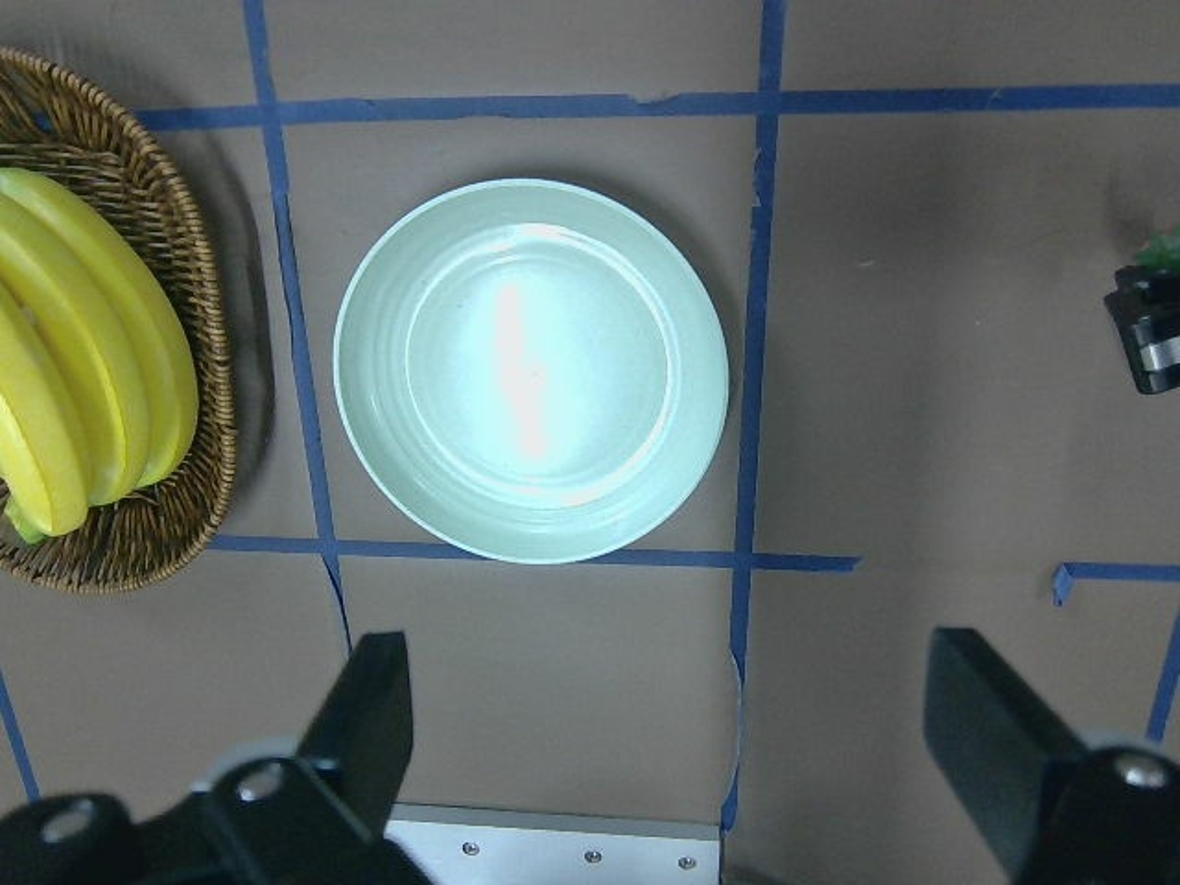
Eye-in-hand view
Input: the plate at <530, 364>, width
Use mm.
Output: 195
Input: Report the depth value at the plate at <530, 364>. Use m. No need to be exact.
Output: 0.44
